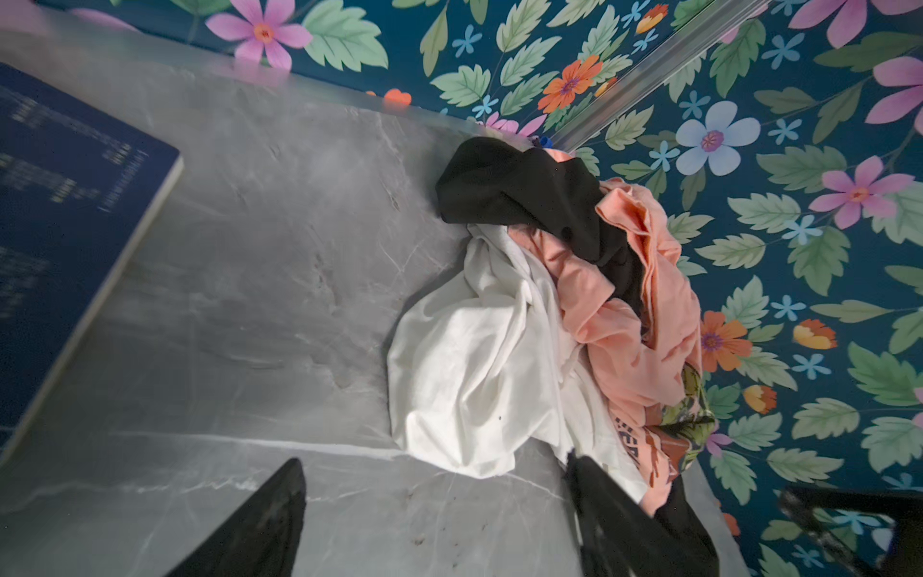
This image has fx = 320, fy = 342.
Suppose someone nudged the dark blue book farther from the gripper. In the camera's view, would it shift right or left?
left

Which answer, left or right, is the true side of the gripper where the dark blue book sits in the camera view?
left

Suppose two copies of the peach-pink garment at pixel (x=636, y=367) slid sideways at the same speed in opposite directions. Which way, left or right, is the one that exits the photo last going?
left

